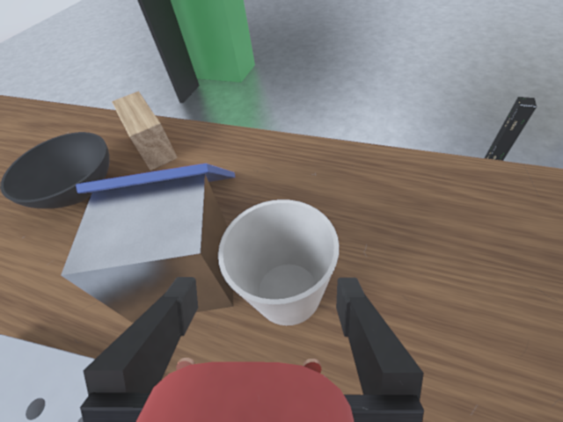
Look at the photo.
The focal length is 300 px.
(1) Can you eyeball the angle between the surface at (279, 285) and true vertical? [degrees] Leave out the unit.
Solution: 90
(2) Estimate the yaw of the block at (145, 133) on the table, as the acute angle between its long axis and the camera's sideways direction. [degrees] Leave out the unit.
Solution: 57
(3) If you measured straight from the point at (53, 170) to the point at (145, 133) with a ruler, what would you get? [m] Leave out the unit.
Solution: 0.136
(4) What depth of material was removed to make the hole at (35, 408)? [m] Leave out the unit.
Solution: 0.013
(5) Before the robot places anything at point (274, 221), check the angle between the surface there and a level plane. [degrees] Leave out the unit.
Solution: 81
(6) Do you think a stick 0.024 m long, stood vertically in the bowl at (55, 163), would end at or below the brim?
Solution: yes
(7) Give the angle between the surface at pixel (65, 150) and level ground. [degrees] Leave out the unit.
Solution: 59
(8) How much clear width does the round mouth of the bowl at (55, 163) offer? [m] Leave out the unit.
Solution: 0.107
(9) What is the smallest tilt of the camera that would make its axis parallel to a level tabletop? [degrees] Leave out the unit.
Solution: 51
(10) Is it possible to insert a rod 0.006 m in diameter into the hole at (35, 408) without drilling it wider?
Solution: yes
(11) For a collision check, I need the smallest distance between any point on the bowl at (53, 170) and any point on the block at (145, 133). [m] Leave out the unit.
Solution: 0.028
